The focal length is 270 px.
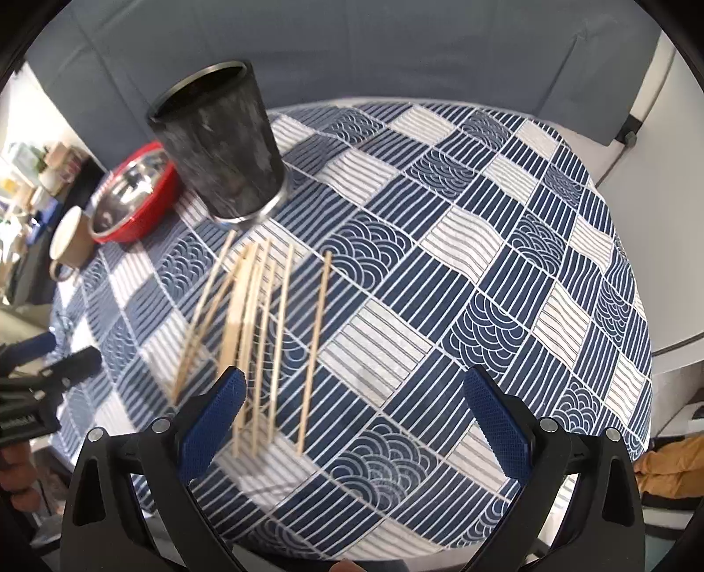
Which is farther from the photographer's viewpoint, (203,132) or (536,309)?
(536,309)

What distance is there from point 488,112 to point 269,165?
372mm

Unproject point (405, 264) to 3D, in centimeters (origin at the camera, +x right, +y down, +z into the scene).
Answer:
(5.4, -2.8, 26.1)

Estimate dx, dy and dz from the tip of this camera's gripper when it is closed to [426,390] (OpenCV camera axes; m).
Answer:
(0.064, 0.048, 0.089)

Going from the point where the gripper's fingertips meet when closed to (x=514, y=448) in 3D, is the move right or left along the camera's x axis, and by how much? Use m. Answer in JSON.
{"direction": "right", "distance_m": 0.050}

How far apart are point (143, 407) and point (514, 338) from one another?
0.405 m

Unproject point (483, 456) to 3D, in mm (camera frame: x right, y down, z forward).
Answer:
(121, 148, 191)

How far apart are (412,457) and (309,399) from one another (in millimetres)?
104

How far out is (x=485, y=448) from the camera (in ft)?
0.636

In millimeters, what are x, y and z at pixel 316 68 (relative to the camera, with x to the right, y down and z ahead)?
(-52, -338, 301)

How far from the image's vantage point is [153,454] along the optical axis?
0.049 m

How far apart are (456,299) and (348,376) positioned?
0.405 ft

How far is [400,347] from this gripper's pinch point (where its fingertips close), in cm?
11.3

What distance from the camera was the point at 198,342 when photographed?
244 mm

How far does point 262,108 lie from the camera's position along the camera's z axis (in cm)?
19.9

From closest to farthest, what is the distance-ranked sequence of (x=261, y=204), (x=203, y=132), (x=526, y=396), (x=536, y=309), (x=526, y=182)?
(x=203, y=132) → (x=526, y=396) → (x=536, y=309) → (x=261, y=204) → (x=526, y=182)

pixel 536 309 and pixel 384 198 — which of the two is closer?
pixel 536 309

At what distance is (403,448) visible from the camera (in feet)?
0.660

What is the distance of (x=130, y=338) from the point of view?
249mm

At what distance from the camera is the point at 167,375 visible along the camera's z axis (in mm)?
233

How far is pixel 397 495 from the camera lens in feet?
0.607

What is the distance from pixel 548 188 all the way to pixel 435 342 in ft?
0.958

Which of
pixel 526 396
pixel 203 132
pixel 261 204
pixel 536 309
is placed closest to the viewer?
pixel 203 132

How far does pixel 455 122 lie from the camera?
33.6 centimetres

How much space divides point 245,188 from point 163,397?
9.40 inches

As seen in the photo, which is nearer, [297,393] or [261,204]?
[297,393]

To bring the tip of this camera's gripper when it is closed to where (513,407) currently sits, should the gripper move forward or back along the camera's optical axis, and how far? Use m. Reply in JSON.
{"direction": "back", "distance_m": 0.055}
